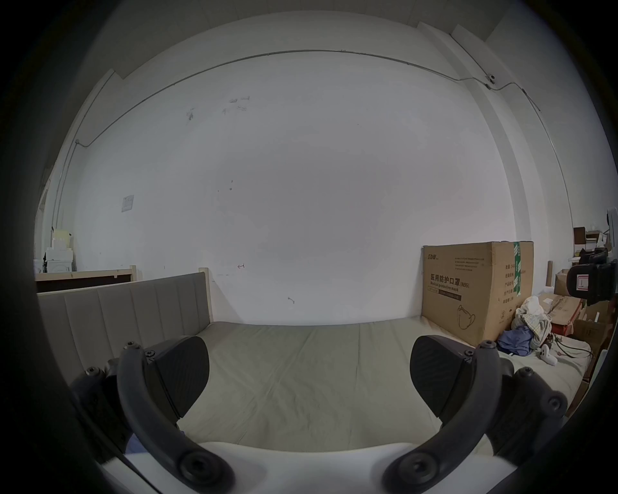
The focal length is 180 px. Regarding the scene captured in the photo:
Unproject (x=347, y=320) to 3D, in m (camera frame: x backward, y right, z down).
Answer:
(-1.141, 0.256, 0.485)

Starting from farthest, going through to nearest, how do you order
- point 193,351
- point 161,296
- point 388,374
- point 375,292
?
1. point 375,292
2. point 161,296
3. point 388,374
4. point 193,351

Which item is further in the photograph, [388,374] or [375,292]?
[375,292]

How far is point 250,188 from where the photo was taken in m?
1.189

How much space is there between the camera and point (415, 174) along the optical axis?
1.159 m

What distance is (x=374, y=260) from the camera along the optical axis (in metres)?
1.154

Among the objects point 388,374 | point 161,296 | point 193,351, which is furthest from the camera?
point 161,296

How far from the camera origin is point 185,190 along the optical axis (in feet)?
3.944

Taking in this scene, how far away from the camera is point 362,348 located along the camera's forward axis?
2.521 ft

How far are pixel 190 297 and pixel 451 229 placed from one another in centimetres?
188.3

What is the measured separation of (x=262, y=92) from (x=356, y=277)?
5.774 feet

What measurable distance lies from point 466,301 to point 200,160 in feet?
6.652

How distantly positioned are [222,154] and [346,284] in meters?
1.334

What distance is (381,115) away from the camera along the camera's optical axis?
118.0cm

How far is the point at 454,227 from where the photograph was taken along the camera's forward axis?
114.1cm

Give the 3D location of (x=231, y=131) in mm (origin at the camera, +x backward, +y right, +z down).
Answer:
(-1212, -635, -954)

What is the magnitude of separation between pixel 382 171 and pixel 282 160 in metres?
0.714

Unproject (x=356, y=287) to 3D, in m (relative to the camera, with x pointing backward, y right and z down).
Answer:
(-1.150, 0.305, 0.258)

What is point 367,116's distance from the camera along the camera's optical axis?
1.184m

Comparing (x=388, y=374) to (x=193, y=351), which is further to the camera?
(x=388, y=374)

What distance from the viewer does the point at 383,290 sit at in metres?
1.145

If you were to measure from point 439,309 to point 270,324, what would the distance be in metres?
1.109

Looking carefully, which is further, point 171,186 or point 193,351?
point 171,186
